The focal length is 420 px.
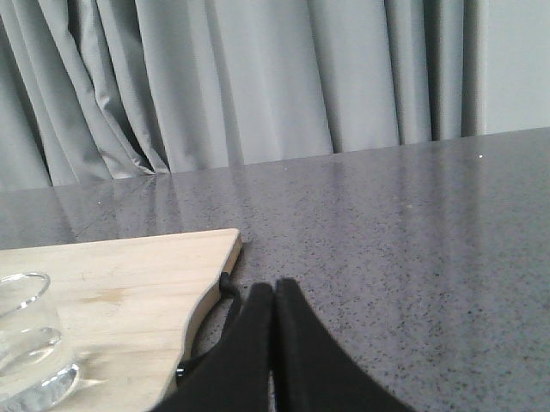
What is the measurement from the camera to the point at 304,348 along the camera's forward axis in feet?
0.26

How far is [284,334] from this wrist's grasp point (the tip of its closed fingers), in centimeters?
3.1

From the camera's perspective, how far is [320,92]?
699mm

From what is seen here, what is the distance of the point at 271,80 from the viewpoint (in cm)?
68.6

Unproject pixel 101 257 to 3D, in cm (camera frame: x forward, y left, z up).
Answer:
(39.5, 16.4, -5.7)

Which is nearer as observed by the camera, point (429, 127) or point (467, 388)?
point (467, 388)

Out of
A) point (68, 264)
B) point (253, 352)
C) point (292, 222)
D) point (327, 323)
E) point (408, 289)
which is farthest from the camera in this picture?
point (292, 222)

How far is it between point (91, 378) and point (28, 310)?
56 mm

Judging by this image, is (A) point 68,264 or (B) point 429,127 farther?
(B) point 429,127

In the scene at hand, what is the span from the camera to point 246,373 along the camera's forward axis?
71mm

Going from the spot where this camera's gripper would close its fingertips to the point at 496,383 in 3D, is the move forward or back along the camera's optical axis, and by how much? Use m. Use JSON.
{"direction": "forward", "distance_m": 0.096}

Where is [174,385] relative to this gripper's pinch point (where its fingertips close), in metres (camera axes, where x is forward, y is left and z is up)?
(0.113, 0.057, -0.071)

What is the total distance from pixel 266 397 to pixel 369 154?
2.076 feet

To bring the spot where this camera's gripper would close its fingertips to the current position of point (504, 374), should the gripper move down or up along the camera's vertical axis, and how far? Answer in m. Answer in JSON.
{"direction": "down", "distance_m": 0.059}

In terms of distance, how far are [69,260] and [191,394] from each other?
1.258 ft

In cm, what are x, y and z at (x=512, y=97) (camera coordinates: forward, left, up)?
(65.9, -36.4, 15.5)

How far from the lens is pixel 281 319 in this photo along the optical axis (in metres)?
0.09

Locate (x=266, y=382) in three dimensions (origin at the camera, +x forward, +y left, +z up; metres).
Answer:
(0.069, 0.002, -0.030)

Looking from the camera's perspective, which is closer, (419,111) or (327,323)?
(327,323)

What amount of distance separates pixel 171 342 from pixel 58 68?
0.63 m

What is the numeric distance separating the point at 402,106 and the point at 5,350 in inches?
24.66

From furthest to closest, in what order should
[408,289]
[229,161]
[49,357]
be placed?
[229,161] → [408,289] → [49,357]

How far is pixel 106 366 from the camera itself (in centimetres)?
24.5

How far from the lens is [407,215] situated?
0.42m

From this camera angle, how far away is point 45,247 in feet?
1.44

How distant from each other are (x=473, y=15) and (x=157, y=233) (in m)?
0.56

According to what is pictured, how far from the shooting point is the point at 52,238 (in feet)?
1.71
